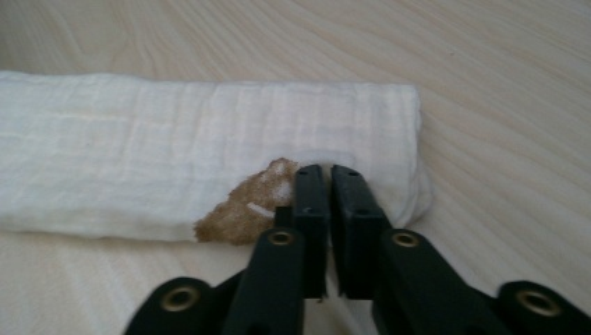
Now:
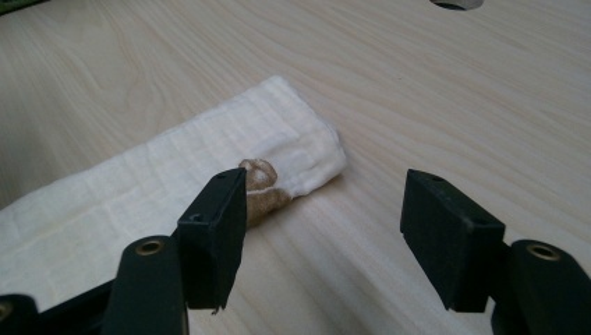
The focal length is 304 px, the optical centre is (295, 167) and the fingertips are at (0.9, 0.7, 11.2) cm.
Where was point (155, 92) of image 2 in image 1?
[145, 60]
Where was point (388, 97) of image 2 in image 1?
[435, 77]
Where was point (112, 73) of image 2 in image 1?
[97, 34]
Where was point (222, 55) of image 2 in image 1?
[229, 16]
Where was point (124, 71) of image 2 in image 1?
[112, 33]
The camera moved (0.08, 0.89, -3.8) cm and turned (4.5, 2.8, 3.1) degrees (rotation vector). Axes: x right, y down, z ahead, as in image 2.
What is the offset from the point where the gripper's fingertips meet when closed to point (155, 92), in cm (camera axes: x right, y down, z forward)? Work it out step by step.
Match in image 1: (145, 60)
Lens distortion: small
Without the rotation = (145, 60) rotated by (-4.5, -2.8, -3.1) degrees = (125, 92)
Disparity in x = 125 - 155 = -30 px
Pixels from centre = 125 - 295 = -170 px
Depth = (focal length * move right - pixels from centre * move ahead) / disparity = (304 * 0.08 - (-170) * (-3.8)) / (-30) = (24.32 - 646) / (-30) = -621.68 / (-30) = 20.7 cm
Right of the camera = (x - centre x) * depth / focal length = (155 - 295) * 20.7 / 304 = -9.5 cm
Down from the camera = (y - centre y) * depth / focal length = (92 - 167) * 20.7 / 304 = -5.1 cm
Offset = (right, down, depth) - fingertips = (-9.5, -5.1, 20.7) - (0.9, 0.7, 11.2) = (-10.4, -5.8, 9.5) cm
Between the fingers? no
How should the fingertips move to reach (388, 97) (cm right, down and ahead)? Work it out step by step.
Match in image 1: (435, 77)
Lens distortion: small
Without the rotation = (435, 77) rotated by (-4.5, -2.8, -3.1) degrees = (411, 97)
Disparity in x = 411 - 388 = 23 px
Pixels from centre = 411 - 295 = 116 px
Depth = (focal length * move right - pixels from centre * move ahead) / disparity = (304 * 0.08 - 116 * (-3.8)) / 23 = (24.32 - (-440.8)) / 23 = 465.12 / 23 = 20.2 cm
Right of the camera = (x - centre x) * depth / focal length = (388 - 295) * 20.2 / 304 = 6.2 cm
Down from the camera = (y - centre y) * depth / focal length = (97 - 167) * 20.2 / 304 = -4.7 cm
Offset = (right, down, depth) - fingertips = (6.2, -4.7, 20.2) - (0.9, 0.7, 11.2) = (5.3, -5.4, 9.0) cm
Between the fingers? no
